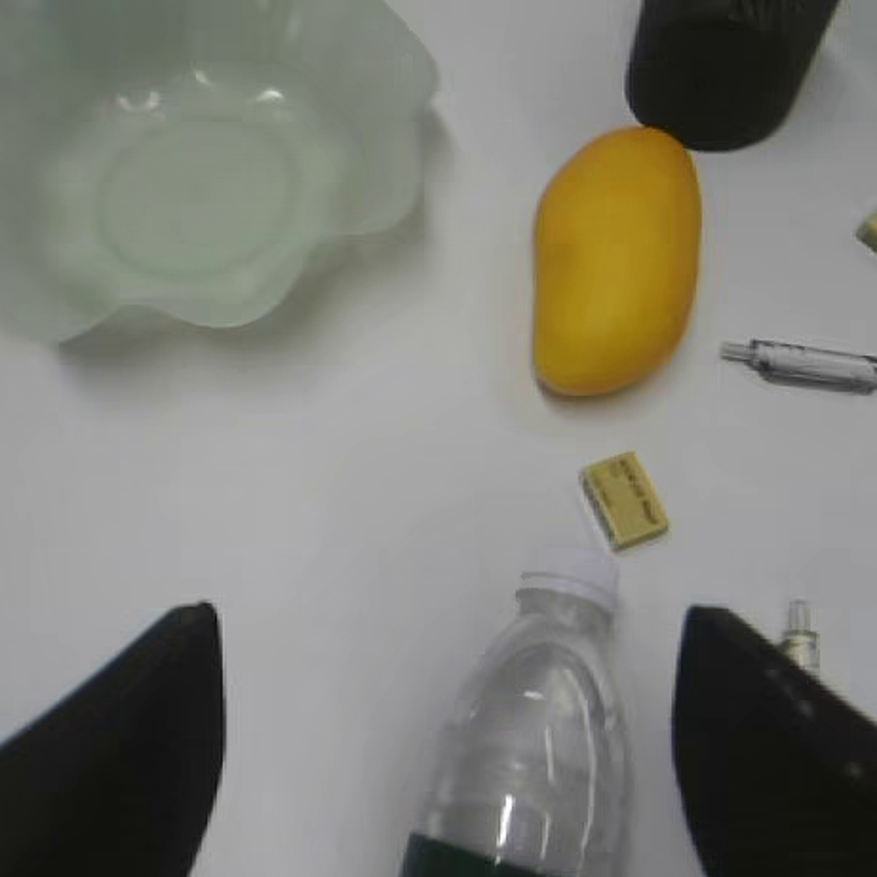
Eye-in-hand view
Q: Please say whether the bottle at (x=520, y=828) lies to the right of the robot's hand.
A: yep
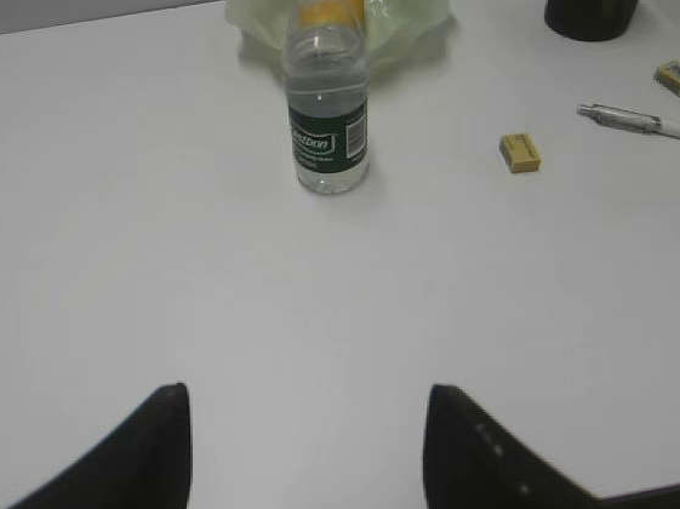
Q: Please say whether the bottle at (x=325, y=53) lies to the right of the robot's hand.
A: yep
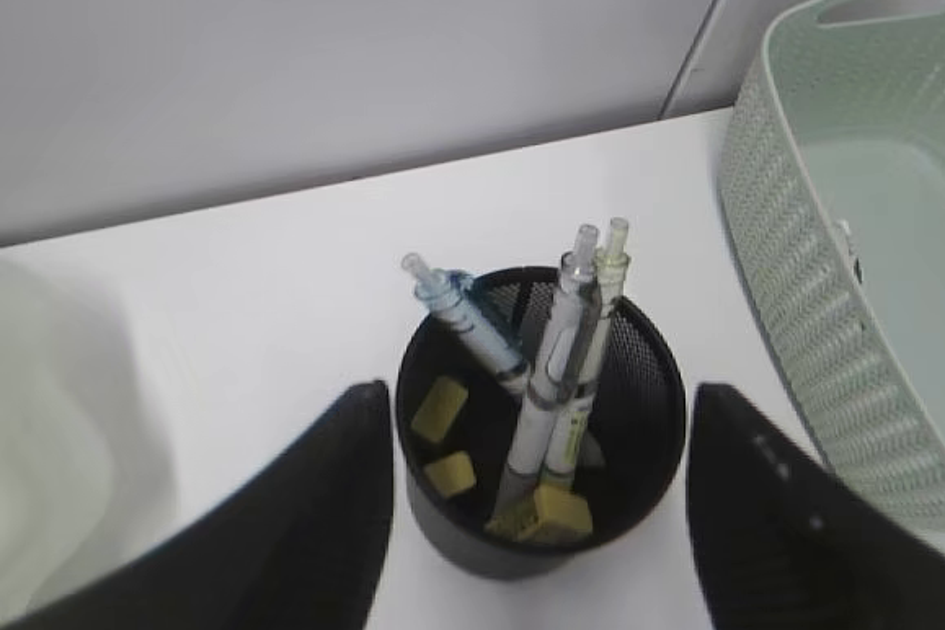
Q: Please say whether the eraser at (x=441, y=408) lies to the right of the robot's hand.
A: nope
